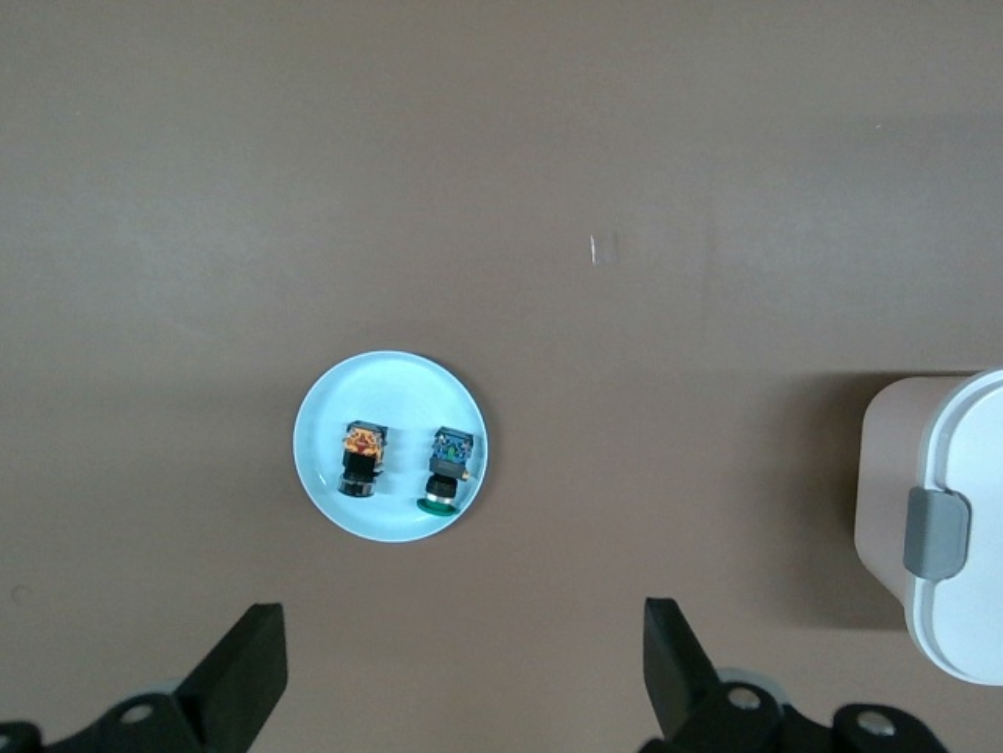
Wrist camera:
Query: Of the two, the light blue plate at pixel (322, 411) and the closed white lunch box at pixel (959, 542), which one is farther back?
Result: the light blue plate
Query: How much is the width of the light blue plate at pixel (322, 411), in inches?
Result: around 7.3 in
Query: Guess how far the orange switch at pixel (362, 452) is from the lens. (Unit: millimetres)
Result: around 559 mm
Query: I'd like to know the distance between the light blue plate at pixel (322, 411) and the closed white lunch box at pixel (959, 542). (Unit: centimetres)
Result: around 52.9 cm
